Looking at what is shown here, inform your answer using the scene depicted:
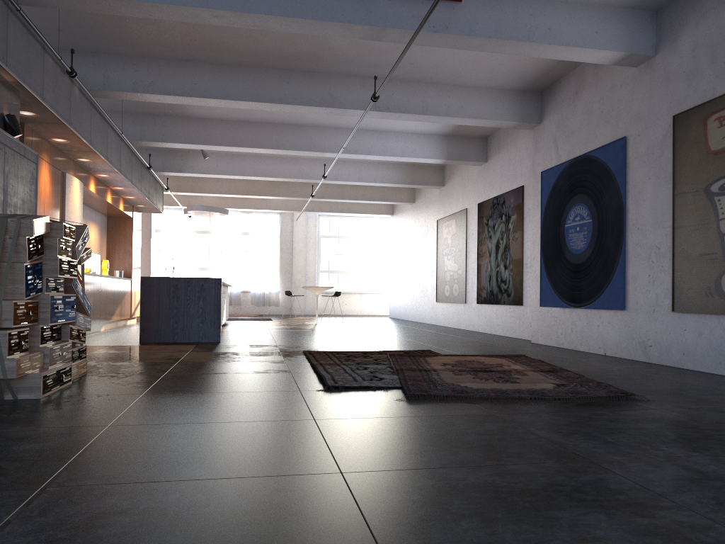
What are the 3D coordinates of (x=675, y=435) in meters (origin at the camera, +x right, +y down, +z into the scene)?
(1.50, 0.79, 3.28)

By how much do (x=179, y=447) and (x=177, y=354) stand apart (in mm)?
4715

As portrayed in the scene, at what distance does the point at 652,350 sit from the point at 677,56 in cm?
321

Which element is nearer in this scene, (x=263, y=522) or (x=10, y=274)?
(x=263, y=522)

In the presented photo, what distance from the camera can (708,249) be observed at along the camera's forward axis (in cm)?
621

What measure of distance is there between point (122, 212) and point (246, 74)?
6.01 m

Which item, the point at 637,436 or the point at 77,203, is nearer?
the point at 637,436

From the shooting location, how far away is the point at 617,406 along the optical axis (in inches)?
165

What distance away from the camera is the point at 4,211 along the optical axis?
5628mm

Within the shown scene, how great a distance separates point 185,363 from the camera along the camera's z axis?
21.0 ft

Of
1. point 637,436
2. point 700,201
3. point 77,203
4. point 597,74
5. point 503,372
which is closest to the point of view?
point 637,436

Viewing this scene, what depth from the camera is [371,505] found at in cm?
214

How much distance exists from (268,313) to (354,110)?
14.7m

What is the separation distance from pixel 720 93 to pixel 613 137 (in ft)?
6.04

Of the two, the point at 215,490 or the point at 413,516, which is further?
the point at 215,490

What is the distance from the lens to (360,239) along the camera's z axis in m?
24.0

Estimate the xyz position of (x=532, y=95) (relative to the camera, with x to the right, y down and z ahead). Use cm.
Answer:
(225, -300, 988)

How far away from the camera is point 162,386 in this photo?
15.8 feet

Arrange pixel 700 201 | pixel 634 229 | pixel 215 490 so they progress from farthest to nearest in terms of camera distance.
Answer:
pixel 634 229 > pixel 700 201 > pixel 215 490

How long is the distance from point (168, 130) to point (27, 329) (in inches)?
313

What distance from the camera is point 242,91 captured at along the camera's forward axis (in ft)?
29.3

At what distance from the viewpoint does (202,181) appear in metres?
17.2

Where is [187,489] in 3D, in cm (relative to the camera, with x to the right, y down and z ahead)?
(-74, 74, 229)
